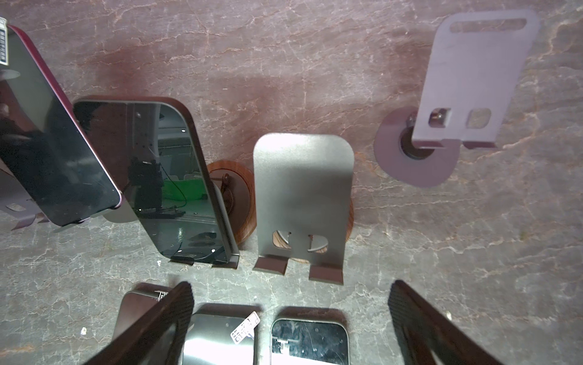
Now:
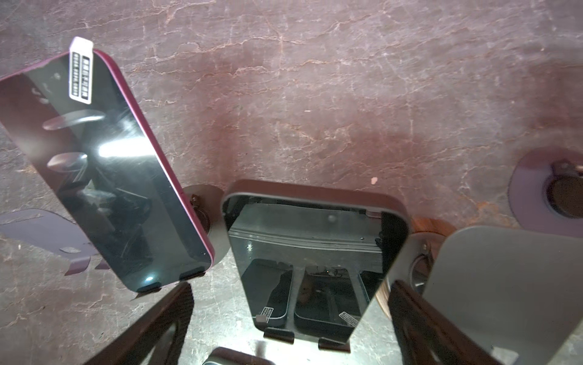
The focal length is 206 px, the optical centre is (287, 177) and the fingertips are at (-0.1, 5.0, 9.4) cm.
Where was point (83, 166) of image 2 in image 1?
[5, 115]
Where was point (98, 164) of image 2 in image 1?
[18, 113]
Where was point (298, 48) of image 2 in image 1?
[221, 39]
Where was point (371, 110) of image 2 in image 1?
[275, 86]
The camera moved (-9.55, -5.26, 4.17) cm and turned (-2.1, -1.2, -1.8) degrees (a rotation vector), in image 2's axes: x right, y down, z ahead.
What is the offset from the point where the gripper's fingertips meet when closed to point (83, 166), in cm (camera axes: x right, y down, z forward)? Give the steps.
In image 1: (5, 115)
Lens distortion: small
Corrected for the turn = (5, 115) rotated by (2.1, 1.2, 1.8) degrees = (16, 100)
Shift in x = 16 - 83 = -67 px
Pixels from centre = 16 - 287 = -271 px
Depth = (focal length * move right - pixels from centre * move ahead) / shift = (206 * (-9.55) - (-271) * 4.17) / (-67) = (-1967.3 - (-1130.07)) / (-67) = -837.23 / (-67) = 12.5 cm
Right of the camera = (x - centre x) * depth / focal length = (83 - 287) * 12.5 / 206 = -12.4 cm
Down from the camera = (y - centre y) * depth / focal length = (166 - 177) * 12.5 / 206 = -0.7 cm
Offset = (right, down, depth) - fingertips = (-12.4, -0.7, 12.5) - (-0.1, 5.0, 9.4) = (-12.3, -5.7, 3.1) cm
Between the fingers? no
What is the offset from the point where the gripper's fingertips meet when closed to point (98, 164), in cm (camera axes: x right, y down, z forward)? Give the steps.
In image 1: (18, 113)
Lens distortion: small
Corrected for the turn = (18, 113) rotated by (2.1, 1.2, 1.8) degrees = (28, 98)
Shift in x = 28 - 98 = -70 px
Pixels from centre = 28 - 287 = -259 px
Depth = (focal length * move right - pixels from centre * move ahead) / shift = (206 * (-9.55) - (-259) * 4.17) / (-70) = (-1967.3 - (-1080.03)) / (-70) = -887.27 / (-70) = 12.7 cm
Right of the camera = (x - centre x) * depth / focal length = (98 - 287) * 12.7 / 206 = -11.7 cm
Down from the camera = (y - centre y) * depth / focal length = (164 - 177) * 12.7 / 206 = -0.8 cm
Offset = (right, down, depth) - fingertips = (-11.7, -0.8, 12.7) - (-0.1, 5.0, 9.4) = (-11.6, -5.8, 3.3) cm
Between the fingers? no
